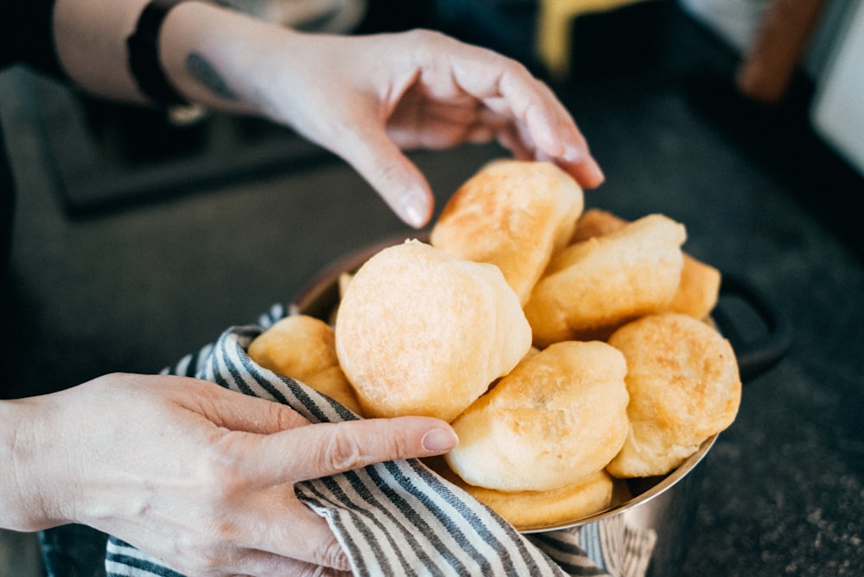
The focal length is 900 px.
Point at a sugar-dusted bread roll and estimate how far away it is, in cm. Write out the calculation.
Pixel: (428, 332)
Edges: (336, 346), (524, 317)
Apparent size = sqrt((524 - 336)^2 + (346 - 317)^2) = 190 px
Physical size: about 7.0 cm
Distance from the camera = focal length * physical size / apparent size = 900 * 7.0 / 190 = 33.2 cm
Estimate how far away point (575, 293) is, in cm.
36.8
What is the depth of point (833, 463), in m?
0.42
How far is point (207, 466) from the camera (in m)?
0.30
